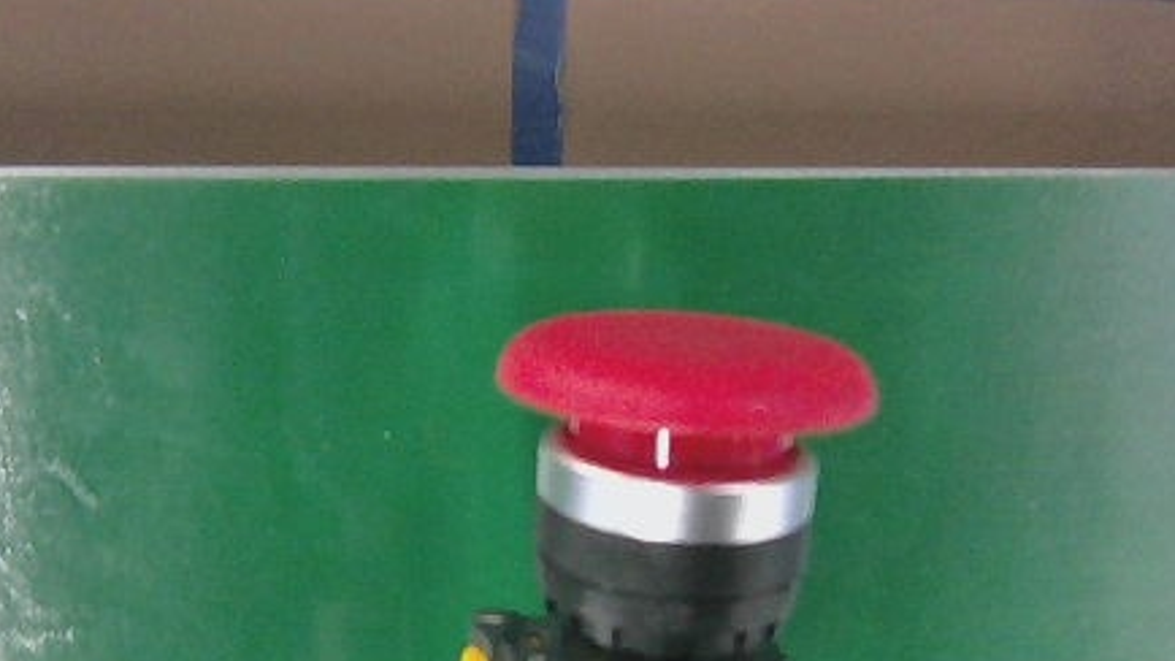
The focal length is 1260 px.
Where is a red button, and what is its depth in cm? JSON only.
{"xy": [664, 396], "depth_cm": 13.4}
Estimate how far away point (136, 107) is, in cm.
23.5
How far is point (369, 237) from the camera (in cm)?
17.9
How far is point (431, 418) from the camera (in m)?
0.186
